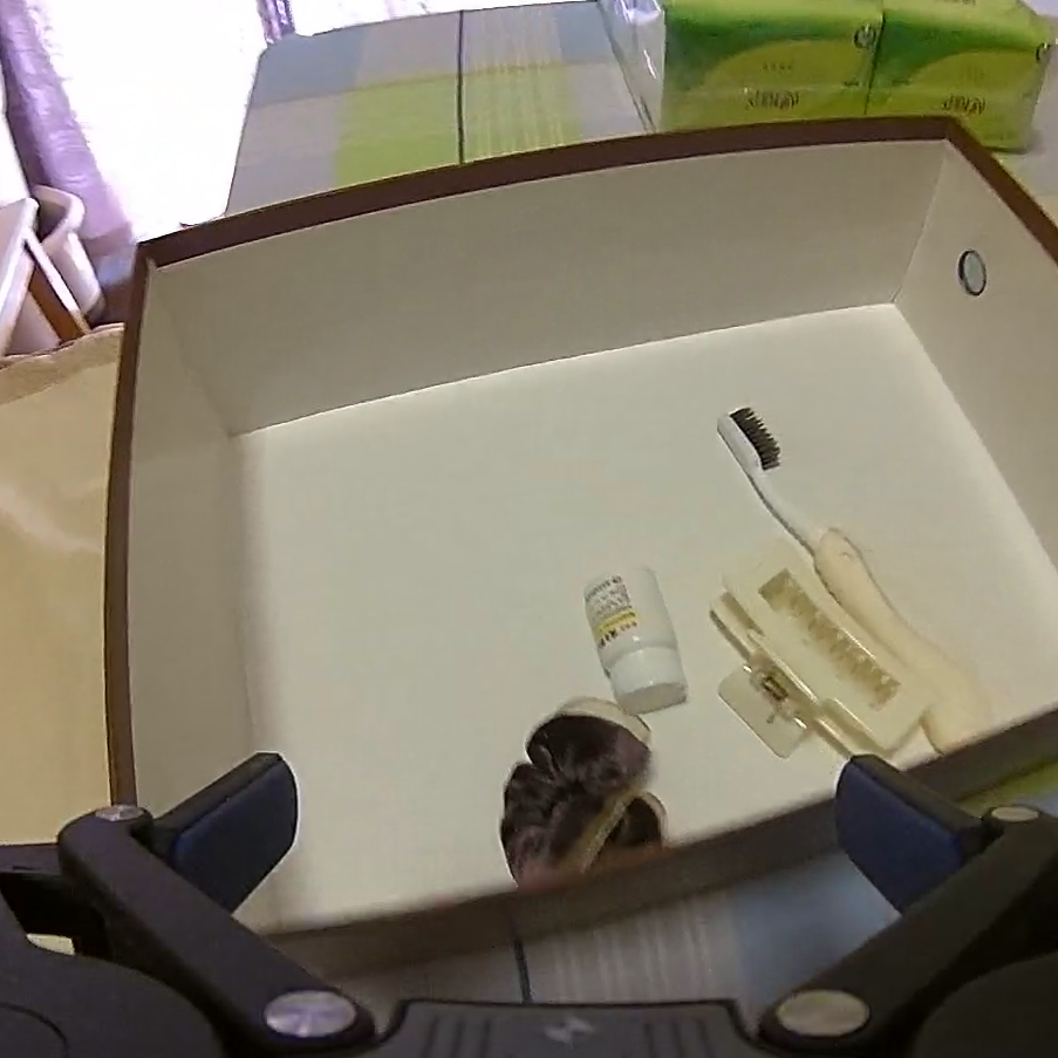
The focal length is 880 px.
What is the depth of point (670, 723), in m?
0.31
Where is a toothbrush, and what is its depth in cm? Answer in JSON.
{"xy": [804, 520], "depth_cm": 34.5}
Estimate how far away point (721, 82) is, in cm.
43.6
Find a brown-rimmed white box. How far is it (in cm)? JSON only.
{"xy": [470, 298], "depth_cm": 34.7}
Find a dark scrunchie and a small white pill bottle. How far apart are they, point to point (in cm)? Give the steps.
Dark scrunchie: at (581, 790), depth ~ 26.1 cm
Small white pill bottle: at (636, 622), depth ~ 30.1 cm
Difference across the image ~ 5.2 cm
Depth difference = 30.1 - 26.1 = 4.0 cm
Straight-line distance = sqrt(difference across the image**2 + depth difference**2) = sqrt(5.2**2 + 4.0**2) = 6.6 cm
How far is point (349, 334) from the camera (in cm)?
34.5
